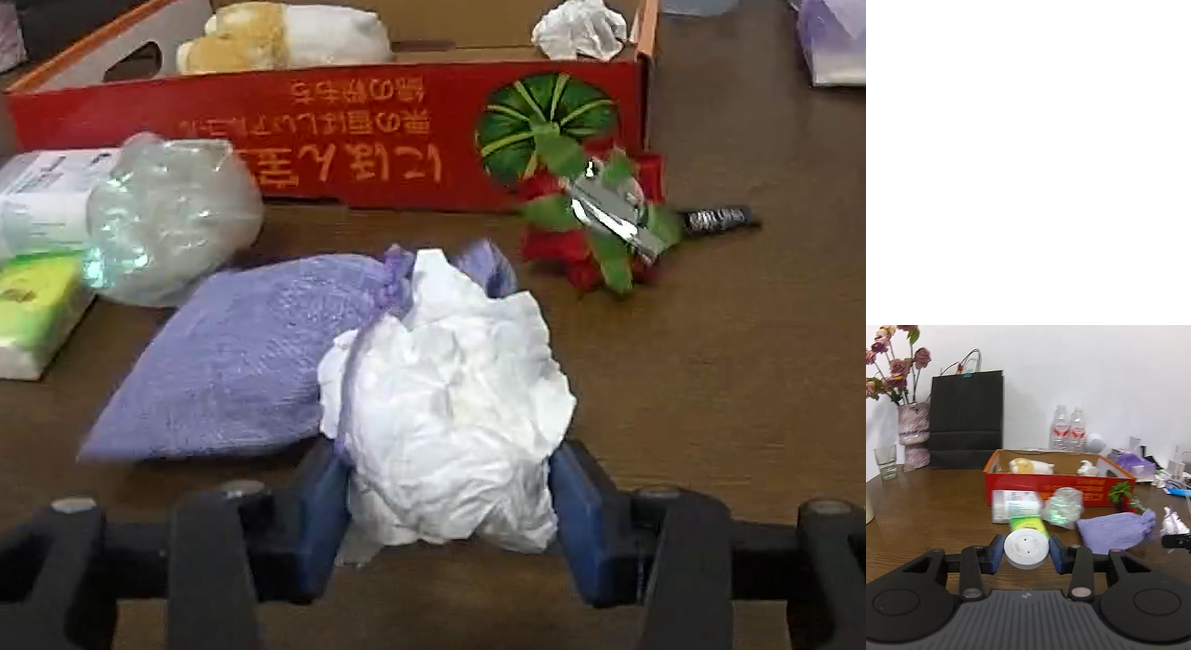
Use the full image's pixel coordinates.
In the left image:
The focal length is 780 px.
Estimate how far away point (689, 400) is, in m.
0.24
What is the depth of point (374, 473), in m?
0.13
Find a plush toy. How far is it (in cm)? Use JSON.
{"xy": [284, 37], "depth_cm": 47.1}
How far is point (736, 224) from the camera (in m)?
0.31
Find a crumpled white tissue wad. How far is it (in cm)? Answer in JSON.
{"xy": [451, 409], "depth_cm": 13.2}
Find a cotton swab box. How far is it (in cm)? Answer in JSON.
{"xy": [33, 205], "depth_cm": 31.3}
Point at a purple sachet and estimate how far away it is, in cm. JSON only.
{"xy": [253, 356], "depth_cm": 23.4}
